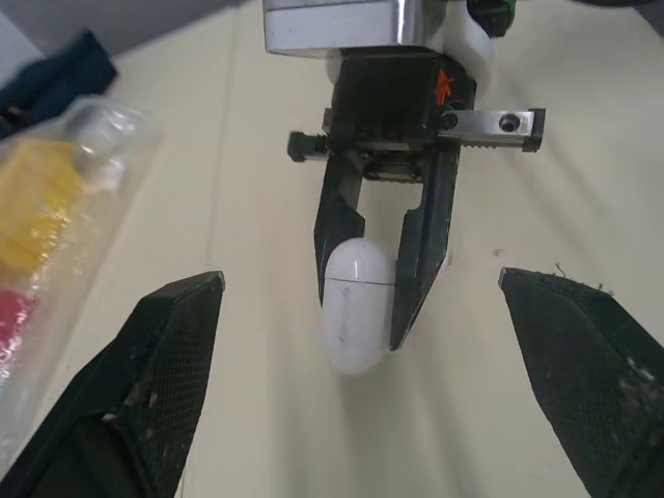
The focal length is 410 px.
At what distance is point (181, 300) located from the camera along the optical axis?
0.07 meters

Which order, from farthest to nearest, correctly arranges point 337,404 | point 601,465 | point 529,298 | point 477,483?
point 337,404 → point 477,483 → point 529,298 → point 601,465

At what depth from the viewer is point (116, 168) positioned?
45.1cm

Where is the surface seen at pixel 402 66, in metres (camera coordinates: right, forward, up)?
(0.024, 0.142, 0.064)

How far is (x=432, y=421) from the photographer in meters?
0.22

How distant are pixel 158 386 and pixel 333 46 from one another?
0.269 feet

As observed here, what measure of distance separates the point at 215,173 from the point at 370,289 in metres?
0.32

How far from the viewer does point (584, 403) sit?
0.07 metres

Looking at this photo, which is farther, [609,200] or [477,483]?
[609,200]

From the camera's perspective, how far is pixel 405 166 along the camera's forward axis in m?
0.17

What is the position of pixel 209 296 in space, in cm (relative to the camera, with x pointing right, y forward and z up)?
(-2.7, 9.0, -1.0)

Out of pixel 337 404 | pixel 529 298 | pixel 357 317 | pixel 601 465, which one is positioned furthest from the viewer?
pixel 337 404

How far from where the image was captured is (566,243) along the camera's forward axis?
0.819 feet

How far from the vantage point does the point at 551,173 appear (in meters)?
0.28

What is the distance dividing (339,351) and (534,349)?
0.07m

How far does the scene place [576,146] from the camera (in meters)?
0.28

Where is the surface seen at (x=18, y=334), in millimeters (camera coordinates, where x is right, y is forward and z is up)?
(-266, 341, -72)

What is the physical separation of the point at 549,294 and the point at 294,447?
20.1cm

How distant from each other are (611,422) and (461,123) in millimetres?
106

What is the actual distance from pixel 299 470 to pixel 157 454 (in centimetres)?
19.1

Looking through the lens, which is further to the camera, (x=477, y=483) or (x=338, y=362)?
(x=477, y=483)

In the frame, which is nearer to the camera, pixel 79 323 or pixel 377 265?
pixel 377 265

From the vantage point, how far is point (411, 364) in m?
0.24
